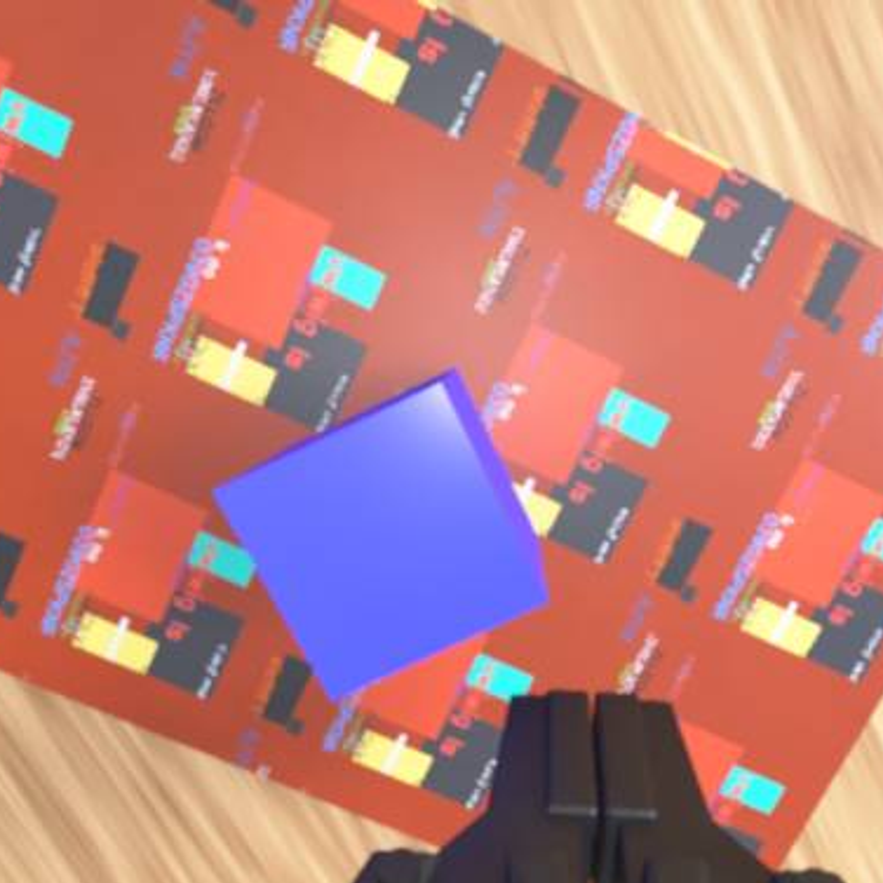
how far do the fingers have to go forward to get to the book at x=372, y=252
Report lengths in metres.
The book at x=372, y=252: 0.047 m.
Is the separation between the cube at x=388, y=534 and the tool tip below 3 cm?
no
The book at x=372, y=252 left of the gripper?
yes
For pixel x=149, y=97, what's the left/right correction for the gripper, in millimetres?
Should be 73 mm to the left.
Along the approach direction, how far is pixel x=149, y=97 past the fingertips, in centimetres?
Looks like 5.1 cm.
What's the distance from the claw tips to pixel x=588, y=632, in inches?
1.3 in.
